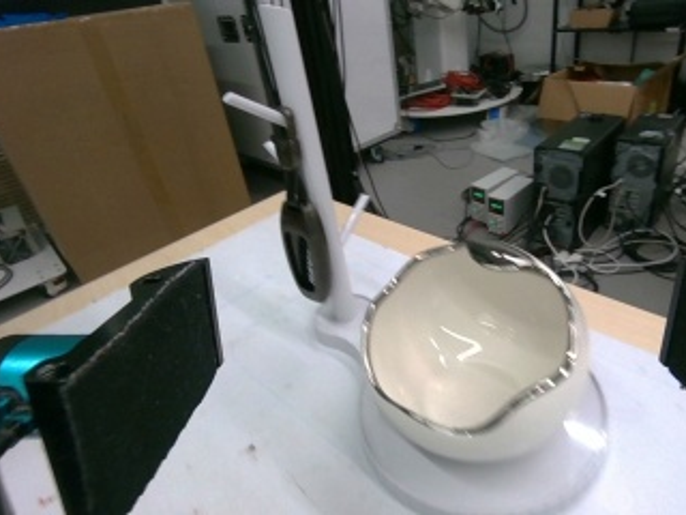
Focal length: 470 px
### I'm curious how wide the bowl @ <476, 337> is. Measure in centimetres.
approximately 12.5 cm

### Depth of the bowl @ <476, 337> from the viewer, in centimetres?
approximately 32.8 cm

